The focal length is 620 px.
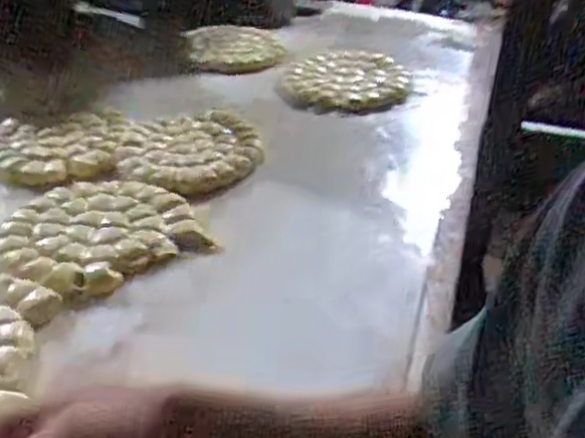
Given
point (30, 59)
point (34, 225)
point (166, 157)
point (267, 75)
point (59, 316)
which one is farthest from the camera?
point (30, 59)

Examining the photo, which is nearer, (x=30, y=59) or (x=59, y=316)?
(x=59, y=316)

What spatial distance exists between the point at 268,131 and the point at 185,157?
0.18 meters

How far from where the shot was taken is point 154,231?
35.70 inches

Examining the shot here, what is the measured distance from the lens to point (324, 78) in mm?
1392

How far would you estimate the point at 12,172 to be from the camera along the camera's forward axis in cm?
104.0

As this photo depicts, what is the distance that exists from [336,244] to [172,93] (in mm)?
694

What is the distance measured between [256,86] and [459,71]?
49.2cm

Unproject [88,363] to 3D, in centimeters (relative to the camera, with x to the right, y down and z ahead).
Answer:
(-25.7, 18.2, 78.0)

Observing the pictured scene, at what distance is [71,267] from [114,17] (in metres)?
0.94

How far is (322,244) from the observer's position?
3.165 ft

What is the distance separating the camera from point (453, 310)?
2.634ft

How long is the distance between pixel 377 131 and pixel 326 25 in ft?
1.68

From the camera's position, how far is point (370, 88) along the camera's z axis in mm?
1332

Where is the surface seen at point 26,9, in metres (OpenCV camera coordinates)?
(-0.578, -0.455, 1.344)

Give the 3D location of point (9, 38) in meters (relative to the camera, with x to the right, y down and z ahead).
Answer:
(-0.686, -0.438, 1.501)

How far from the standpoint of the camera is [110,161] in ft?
3.52

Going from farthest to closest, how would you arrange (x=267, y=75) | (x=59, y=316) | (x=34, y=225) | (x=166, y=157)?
(x=267, y=75)
(x=166, y=157)
(x=34, y=225)
(x=59, y=316)

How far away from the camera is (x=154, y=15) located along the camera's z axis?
162.4 cm

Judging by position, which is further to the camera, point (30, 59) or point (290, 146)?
point (30, 59)

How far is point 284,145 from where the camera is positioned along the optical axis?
45.62 inches

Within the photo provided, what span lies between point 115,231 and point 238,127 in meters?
0.36
